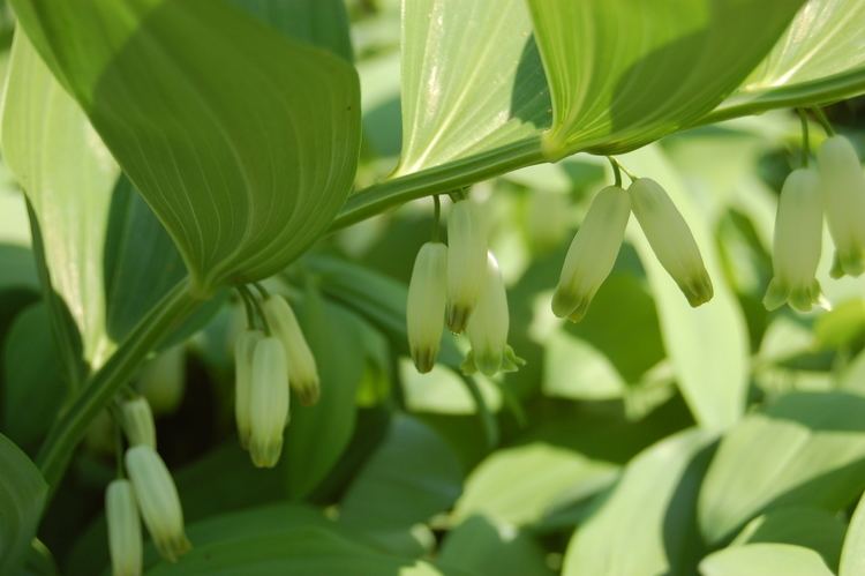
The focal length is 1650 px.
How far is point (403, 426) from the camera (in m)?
0.323
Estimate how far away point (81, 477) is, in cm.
32.2
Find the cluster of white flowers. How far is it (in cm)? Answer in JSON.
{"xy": [459, 296], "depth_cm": 22.4}
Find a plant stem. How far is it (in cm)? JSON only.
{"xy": [114, 379], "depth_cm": 24.2}
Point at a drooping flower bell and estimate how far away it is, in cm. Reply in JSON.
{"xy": [797, 242], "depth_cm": 22.8}
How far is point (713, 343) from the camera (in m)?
0.317
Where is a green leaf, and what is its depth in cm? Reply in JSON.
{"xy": [702, 327], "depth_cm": 31.9}
